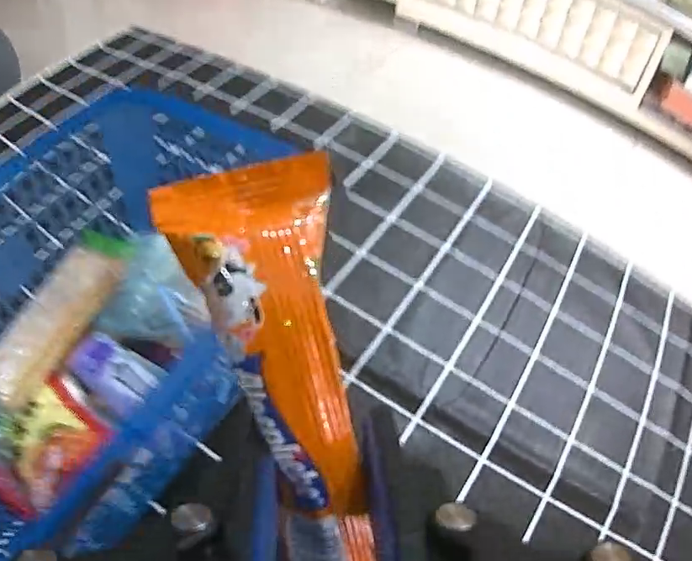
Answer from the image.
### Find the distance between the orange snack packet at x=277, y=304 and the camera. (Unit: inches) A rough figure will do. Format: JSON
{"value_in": 4}

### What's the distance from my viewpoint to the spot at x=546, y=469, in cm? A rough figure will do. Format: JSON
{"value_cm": 33}

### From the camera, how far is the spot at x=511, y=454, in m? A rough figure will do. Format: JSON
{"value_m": 0.33}

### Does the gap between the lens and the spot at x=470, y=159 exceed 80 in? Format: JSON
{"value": false}

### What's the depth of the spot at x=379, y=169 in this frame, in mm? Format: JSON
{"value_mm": 483}

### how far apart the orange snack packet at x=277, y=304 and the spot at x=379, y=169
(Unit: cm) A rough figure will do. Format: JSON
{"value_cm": 41}

